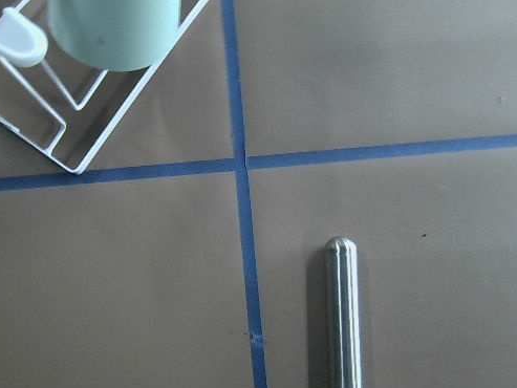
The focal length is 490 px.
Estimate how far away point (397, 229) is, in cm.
37.3
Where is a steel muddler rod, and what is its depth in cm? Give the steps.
Position in the image: (343, 361)
Edge pixels: (329, 361), (360, 361)
Size in the image = 360 - 329 = 31 px
Physical size ≈ 2.2 cm
Depth = focal length * physical size / size in the image = 490 * 2.2 / 31 = 34.8 cm
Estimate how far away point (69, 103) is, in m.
0.339
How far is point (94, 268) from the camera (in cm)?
36.5
